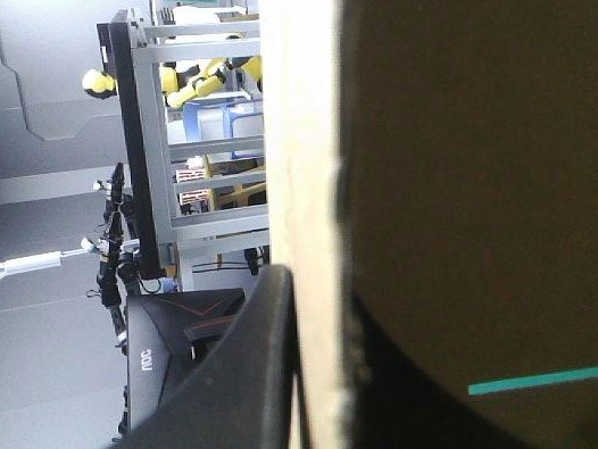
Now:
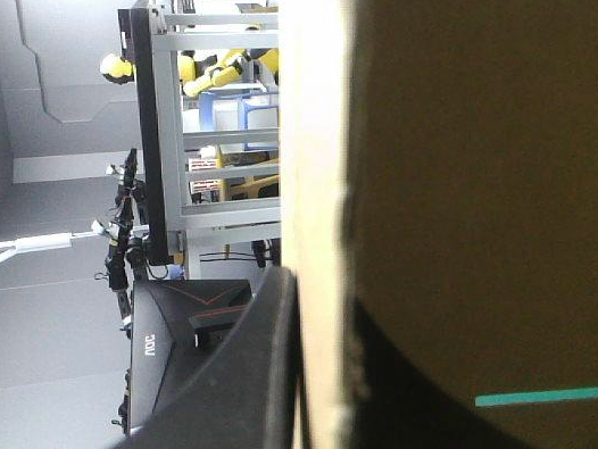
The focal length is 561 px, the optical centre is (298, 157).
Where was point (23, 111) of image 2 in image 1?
[5, 131]
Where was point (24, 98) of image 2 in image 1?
[6, 117]
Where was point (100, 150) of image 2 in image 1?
[86, 166]
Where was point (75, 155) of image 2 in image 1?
[61, 172]
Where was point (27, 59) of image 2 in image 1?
[7, 78]
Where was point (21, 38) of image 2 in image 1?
out of view
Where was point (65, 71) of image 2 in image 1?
[46, 88]
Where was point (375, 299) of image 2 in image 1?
moved
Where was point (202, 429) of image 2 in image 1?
on the gripper
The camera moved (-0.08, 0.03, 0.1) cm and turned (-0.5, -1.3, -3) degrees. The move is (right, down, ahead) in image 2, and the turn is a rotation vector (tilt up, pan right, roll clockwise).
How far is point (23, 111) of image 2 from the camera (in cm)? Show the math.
Same point in image 1: (5, 131)
Lens distortion: small
Corrected for the turn = (5, 131) rotated by (0.5, 1.3, 3) degrees = (23, 112)
Parallax in y = 112 - 111 = 1 px, too small to triangulate
Depth by eye: about 463.5 cm
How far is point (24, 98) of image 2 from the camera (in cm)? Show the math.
Same point in image 1: (6, 117)
Lens distortion: small
Corrected for the turn = (6, 117) rotated by (0.5, 1.3, 3) degrees = (24, 98)
Parallax in x = 24 - 24 = 0 px, too small to triangulate
Depth by eye: about 460.4 cm
